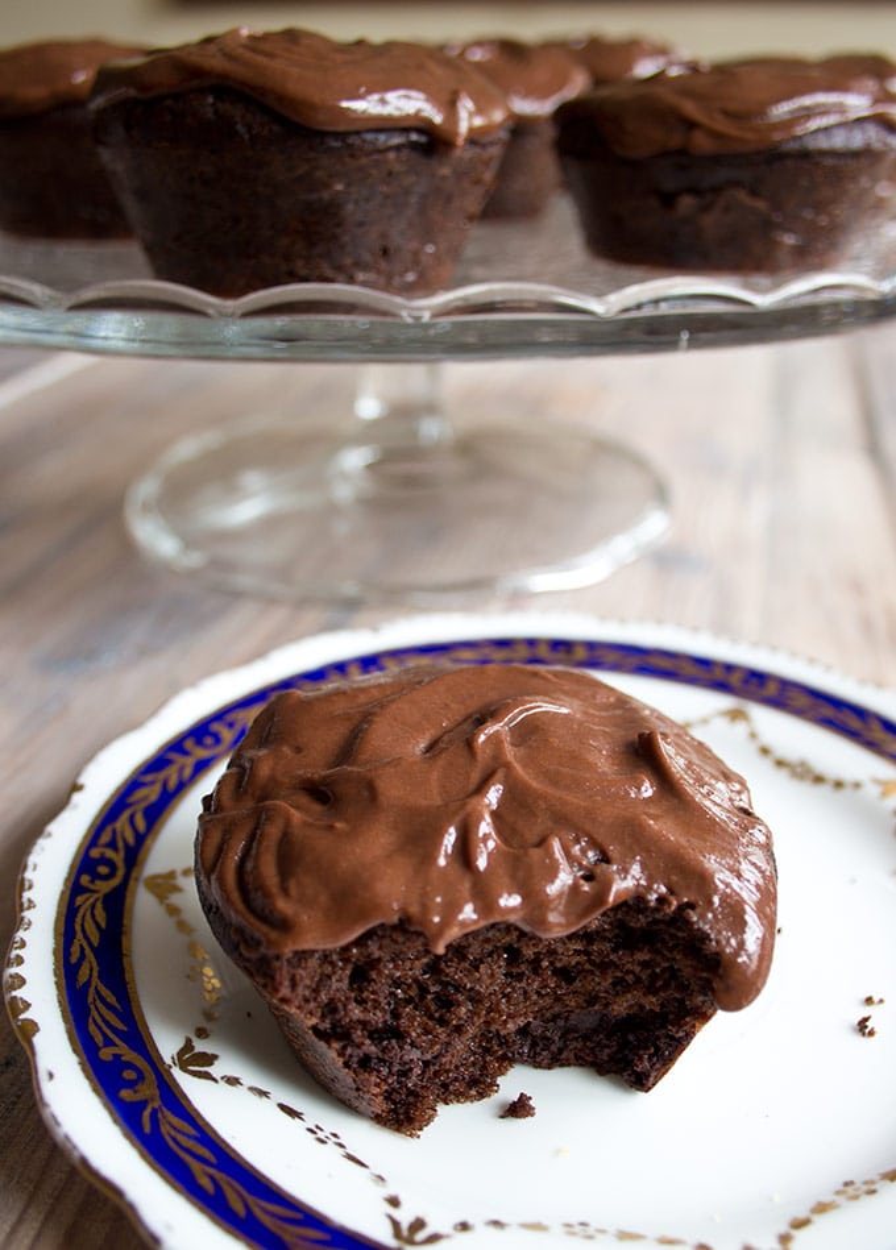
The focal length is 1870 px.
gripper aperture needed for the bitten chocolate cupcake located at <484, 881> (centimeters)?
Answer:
7.4 centimeters, roughly.
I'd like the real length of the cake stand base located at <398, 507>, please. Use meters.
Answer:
Approximately 0.115 meters.
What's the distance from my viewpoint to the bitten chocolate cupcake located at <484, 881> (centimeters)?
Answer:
Maybe 23.2 centimeters.
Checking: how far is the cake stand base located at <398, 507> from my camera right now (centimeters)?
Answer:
Somewhere near 39.8 centimeters.
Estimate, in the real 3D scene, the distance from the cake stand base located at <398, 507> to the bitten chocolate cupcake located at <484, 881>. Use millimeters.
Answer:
Straight line: 176 millimeters.
